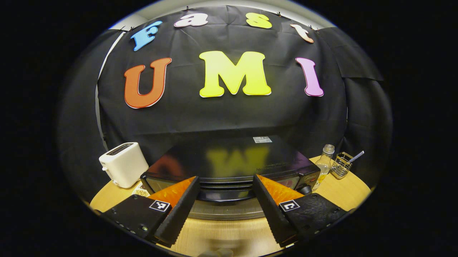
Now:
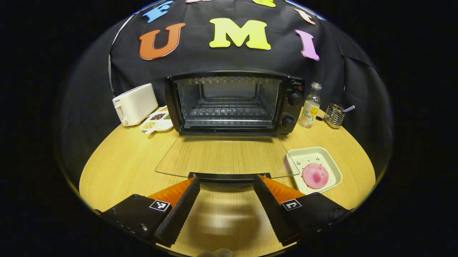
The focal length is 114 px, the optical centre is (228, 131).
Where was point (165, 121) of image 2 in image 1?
hidden
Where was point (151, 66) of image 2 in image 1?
[138, 118]
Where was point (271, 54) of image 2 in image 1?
[272, 100]
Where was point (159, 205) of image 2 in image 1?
on the gripper
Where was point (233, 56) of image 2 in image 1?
[228, 110]
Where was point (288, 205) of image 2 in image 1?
on the gripper
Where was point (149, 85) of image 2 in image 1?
[136, 144]
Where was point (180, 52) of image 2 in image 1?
[167, 102]
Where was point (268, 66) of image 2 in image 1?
[270, 117]
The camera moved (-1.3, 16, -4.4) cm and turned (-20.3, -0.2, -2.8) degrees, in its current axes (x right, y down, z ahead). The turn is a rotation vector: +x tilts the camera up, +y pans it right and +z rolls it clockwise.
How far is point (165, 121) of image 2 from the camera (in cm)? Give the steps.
Match in image 1: hidden, so can't triangulate
Depth ≈ 35.0 cm
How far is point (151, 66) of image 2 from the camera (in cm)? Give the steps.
Match in image 1: (138, 118)
Lens distortion: too large to triangulate
Depth ≈ 42.2 cm
